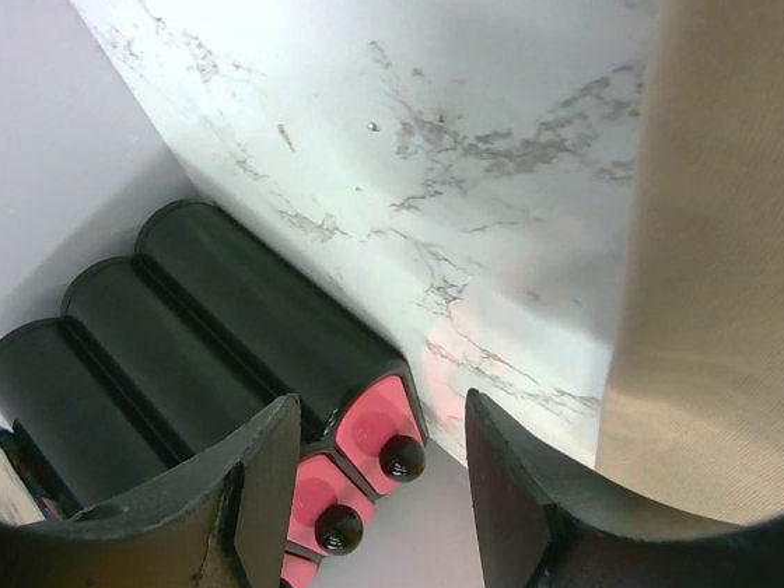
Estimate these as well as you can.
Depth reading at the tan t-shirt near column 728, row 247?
Approximately 3.5 inches.
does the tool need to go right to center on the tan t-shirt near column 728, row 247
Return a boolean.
True
